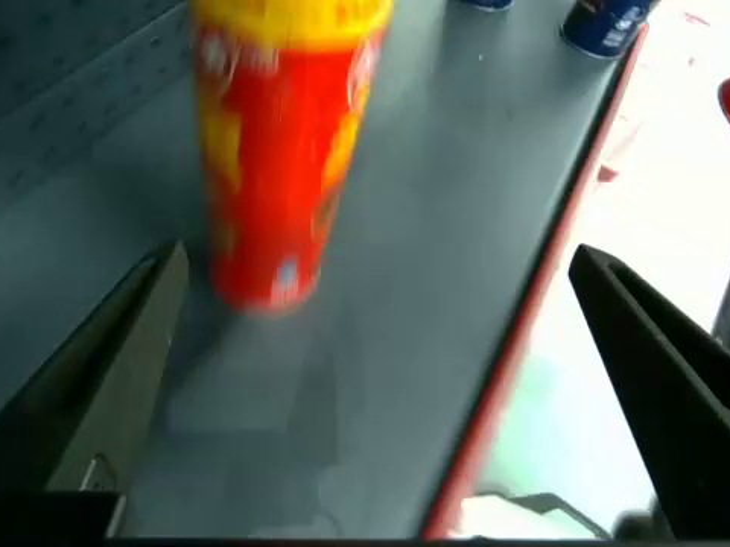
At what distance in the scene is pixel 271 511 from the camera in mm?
237

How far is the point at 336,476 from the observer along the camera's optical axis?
0.825 feet

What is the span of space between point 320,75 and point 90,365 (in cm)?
11.0

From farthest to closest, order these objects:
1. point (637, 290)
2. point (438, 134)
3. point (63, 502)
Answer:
point (438, 134), point (637, 290), point (63, 502)

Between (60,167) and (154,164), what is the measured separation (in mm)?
57

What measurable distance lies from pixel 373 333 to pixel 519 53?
345 millimetres

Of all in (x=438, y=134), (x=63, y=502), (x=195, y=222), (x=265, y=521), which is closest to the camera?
(x=63, y=502)

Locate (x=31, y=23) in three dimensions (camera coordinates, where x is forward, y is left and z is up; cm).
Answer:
(25.2, 17.3, 13.0)

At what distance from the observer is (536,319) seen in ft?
1.073

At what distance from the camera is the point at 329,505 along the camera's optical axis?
244 mm

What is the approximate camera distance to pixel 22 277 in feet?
0.902

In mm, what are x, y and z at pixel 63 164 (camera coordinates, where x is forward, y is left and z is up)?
(311, 193, 70)

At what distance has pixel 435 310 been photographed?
31.5 centimetres

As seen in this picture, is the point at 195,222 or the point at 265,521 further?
the point at 195,222

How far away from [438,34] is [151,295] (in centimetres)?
46.5

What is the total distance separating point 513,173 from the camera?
1.295 feet

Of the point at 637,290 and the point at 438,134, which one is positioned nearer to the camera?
the point at 637,290

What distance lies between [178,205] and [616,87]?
0.419 meters

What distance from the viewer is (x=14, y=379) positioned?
0.246 metres

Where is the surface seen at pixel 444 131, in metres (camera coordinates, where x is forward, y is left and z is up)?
(0.409, -0.065, 0.115)

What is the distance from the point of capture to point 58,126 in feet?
0.971

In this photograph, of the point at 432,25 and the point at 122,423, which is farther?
the point at 432,25

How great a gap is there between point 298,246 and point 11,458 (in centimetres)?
17.5
